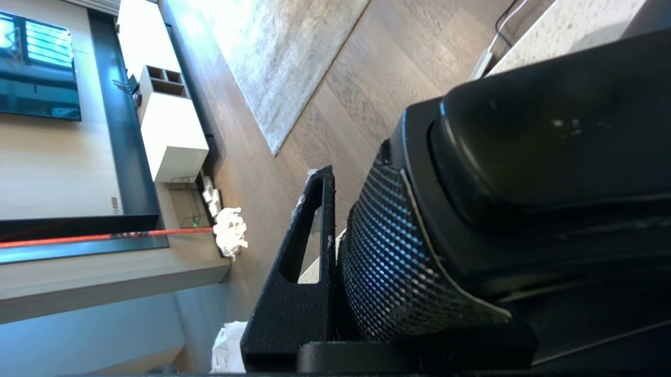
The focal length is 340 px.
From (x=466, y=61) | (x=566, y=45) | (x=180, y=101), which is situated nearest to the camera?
(x=566, y=45)

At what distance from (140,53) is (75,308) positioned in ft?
7.68

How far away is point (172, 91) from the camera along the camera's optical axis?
3.00 m

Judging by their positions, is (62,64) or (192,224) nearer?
(192,224)

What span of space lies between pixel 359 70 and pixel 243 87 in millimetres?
1161

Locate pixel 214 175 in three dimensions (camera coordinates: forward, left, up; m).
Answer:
(2.828, 1.014, 0.137)

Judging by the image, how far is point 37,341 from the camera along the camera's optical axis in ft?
8.29

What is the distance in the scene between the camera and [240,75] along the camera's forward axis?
8.186ft

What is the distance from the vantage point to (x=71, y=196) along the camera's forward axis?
240.5cm

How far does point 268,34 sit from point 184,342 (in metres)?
2.91

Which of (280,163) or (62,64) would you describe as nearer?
(280,163)

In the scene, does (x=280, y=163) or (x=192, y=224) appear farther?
(x=192, y=224)

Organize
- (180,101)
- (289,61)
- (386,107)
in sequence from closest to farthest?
1. (386,107)
2. (289,61)
3. (180,101)

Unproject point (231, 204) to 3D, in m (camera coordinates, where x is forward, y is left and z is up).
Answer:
(2.605, 0.800, -0.098)

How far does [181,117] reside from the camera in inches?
110.36

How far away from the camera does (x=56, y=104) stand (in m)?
2.84

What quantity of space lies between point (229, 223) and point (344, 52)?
152.8 centimetres

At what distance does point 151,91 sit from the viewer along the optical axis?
9.226ft

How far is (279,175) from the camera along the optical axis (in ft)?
6.98

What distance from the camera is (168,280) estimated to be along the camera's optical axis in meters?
2.37

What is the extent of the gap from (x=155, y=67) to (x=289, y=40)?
168.0cm

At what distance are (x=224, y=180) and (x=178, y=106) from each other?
796 mm

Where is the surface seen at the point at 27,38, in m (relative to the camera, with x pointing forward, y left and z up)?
(3.150, 2.866, 1.428)
